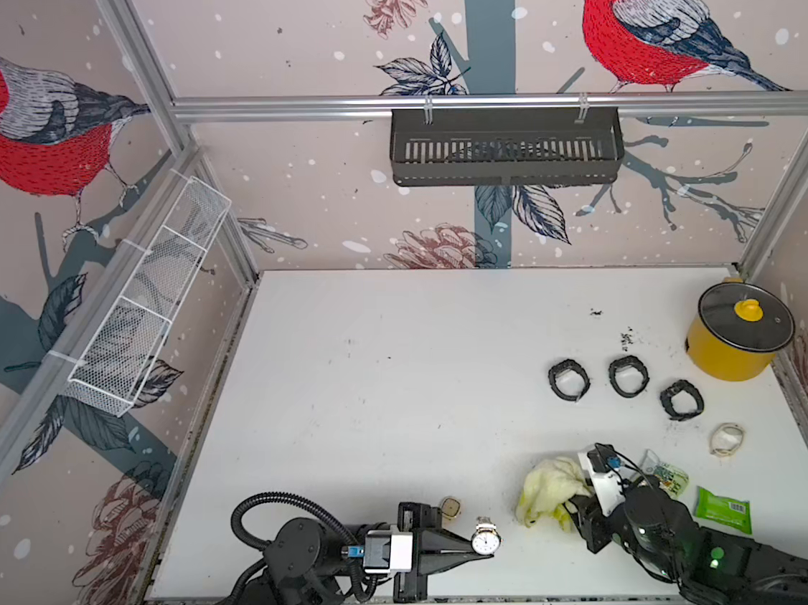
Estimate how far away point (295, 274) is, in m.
1.259
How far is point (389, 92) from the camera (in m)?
0.964
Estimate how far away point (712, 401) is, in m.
1.007
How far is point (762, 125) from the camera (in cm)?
100.1
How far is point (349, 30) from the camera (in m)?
0.876
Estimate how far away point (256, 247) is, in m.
1.226
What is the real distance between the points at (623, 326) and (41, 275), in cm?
100.8
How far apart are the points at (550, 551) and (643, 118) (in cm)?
80.3
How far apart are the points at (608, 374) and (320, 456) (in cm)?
57.4
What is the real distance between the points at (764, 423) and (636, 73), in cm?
69.6
